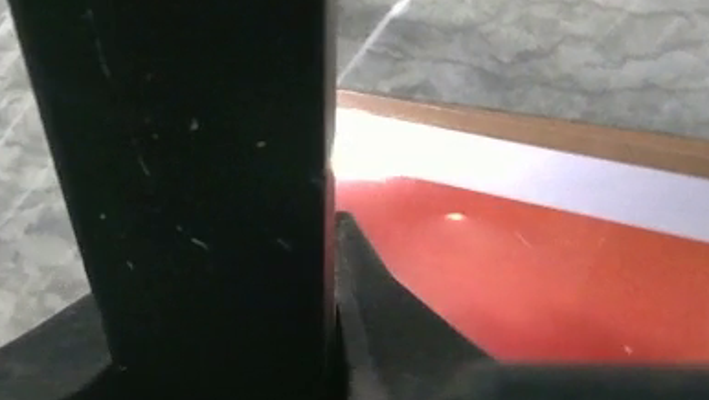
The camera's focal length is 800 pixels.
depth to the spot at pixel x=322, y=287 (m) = 0.08
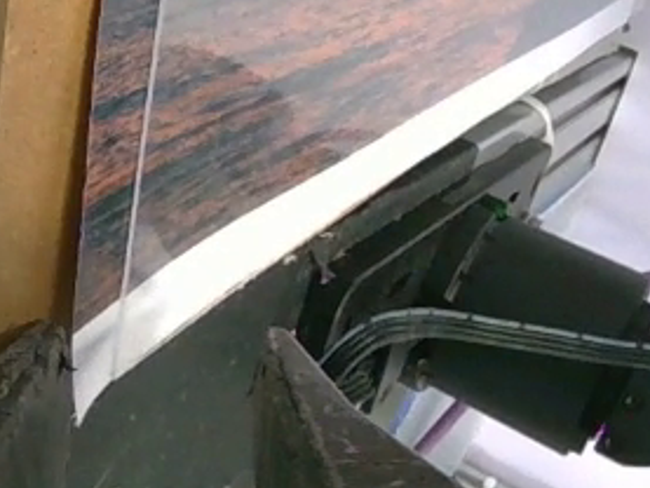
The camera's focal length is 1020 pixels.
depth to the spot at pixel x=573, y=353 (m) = 0.30
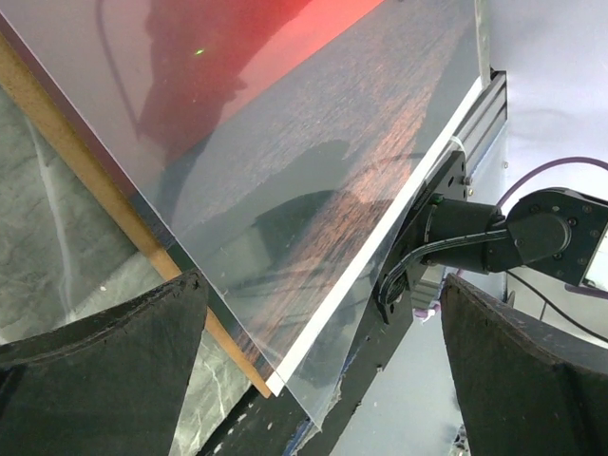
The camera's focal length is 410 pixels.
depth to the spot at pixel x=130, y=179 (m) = 0.16
